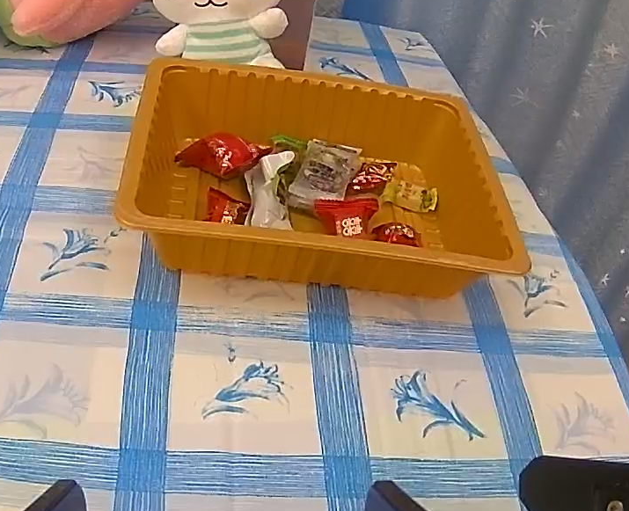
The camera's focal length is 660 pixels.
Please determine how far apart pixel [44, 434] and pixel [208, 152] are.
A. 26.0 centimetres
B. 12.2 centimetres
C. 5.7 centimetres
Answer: A.
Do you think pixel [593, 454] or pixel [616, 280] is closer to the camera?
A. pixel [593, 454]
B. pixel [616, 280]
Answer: A.
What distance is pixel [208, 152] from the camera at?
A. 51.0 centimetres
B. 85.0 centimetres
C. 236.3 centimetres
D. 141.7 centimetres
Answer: A.
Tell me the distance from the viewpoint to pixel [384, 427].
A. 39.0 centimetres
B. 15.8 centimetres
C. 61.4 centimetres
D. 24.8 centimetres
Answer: A.
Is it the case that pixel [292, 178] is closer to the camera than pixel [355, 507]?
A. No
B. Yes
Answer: A.
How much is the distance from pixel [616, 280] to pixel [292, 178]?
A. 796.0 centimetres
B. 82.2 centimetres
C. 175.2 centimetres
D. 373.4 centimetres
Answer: B.
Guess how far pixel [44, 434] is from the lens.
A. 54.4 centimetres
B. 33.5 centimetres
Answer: B.
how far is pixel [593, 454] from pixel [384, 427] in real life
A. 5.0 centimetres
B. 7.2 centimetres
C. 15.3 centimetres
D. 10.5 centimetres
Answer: C.
